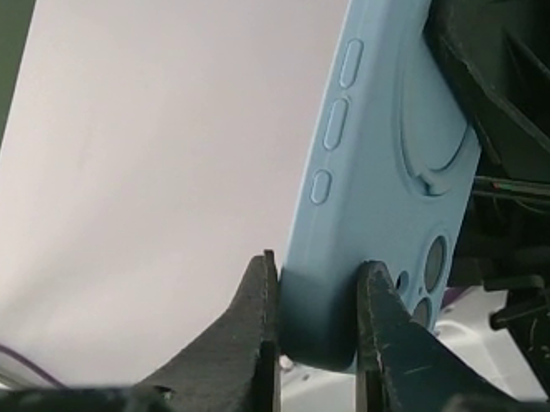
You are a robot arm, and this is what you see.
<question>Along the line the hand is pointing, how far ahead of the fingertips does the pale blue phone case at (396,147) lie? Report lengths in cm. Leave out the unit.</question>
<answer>2.7</answer>
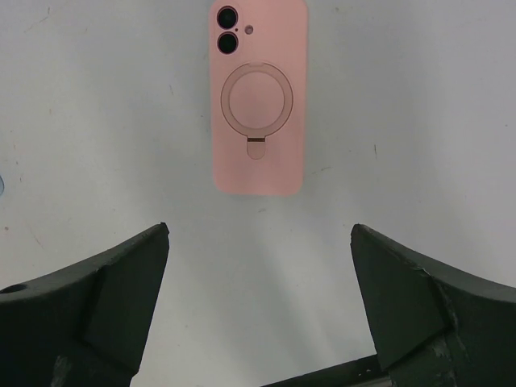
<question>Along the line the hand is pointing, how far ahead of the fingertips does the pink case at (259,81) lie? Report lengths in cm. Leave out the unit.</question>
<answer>14.9</answer>
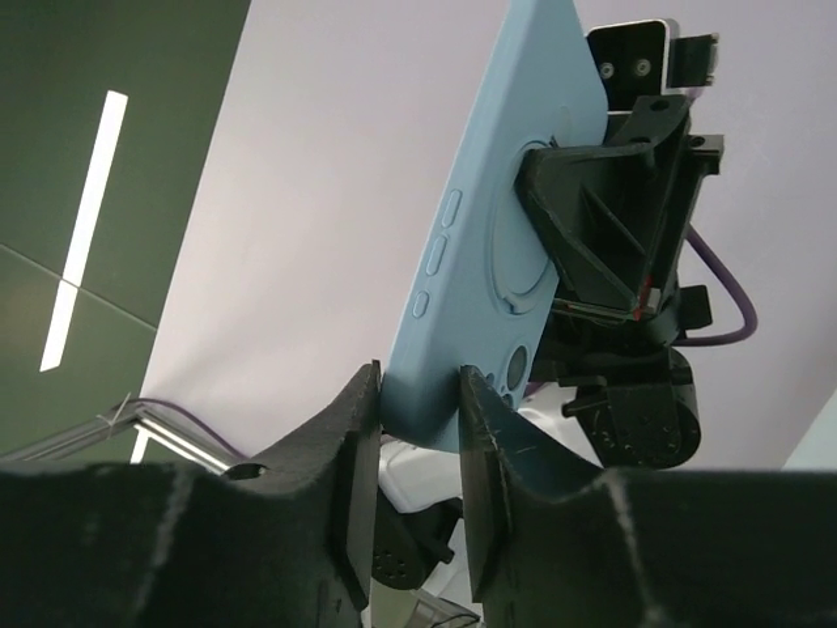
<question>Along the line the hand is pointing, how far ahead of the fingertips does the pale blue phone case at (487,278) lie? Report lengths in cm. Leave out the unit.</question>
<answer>2.6</answer>
